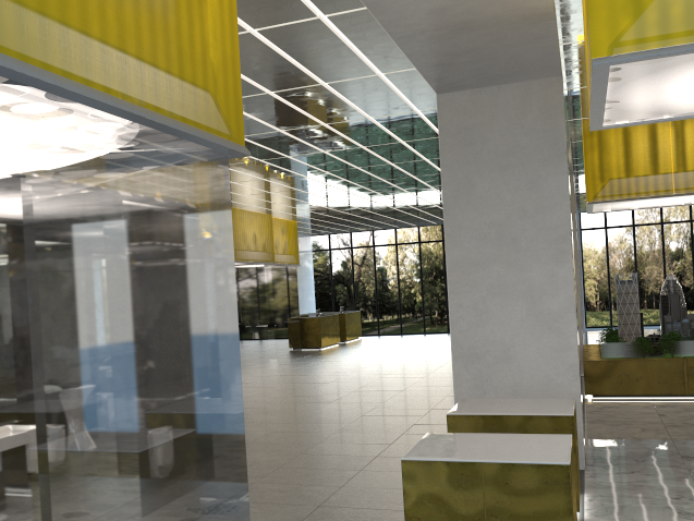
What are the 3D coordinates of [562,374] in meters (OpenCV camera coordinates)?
(2.81, 1.58, 14.06)

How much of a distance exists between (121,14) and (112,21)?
161 millimetres

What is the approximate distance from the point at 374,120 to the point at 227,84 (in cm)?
1167

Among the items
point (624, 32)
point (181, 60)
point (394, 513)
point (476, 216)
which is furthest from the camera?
point (476, 216)

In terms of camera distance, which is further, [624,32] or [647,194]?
[647,194]

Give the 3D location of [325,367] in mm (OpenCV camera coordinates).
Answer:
(-780, 3702, 33129)

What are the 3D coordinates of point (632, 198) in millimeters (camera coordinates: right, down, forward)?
(5548, -1208, 21594)

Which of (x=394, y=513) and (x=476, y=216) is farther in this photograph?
(x=476, y=216)

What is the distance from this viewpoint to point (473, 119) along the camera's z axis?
566 inches

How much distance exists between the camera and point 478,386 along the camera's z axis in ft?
46.9

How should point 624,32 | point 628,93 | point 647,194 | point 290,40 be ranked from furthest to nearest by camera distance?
point 647,194 > point 290,40 > point 628,93 > point 624,32

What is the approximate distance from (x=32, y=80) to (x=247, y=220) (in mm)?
30939

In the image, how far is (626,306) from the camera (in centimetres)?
2408

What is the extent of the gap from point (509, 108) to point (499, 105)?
137 mm

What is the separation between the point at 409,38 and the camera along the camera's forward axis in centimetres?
1108

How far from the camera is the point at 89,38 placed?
5569 millimetres

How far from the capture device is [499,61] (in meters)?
12.8

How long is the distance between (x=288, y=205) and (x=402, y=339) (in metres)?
16.1

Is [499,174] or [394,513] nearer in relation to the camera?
[394,513]

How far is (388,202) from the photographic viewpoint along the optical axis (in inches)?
1480

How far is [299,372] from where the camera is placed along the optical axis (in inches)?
1247

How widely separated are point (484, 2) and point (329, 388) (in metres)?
17.1

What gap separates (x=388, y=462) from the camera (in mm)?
14606
